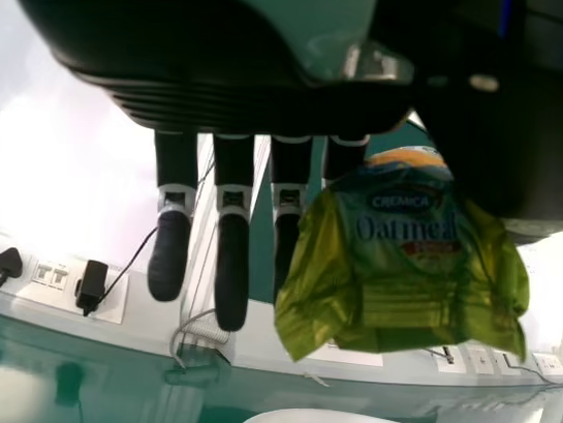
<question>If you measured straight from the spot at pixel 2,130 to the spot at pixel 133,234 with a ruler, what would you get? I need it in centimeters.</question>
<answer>about 23.9 cm</answer>
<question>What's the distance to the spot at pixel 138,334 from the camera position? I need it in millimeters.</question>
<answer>about 438 mm</answer>
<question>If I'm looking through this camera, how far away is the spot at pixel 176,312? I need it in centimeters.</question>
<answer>about 49.5 cm</answer>
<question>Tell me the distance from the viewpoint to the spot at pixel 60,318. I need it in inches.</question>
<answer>about 15.7 in</answer>
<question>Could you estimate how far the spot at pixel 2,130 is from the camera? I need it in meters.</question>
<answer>about 0.457 m</answer>
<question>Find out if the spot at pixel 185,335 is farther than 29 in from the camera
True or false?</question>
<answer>false</answer>
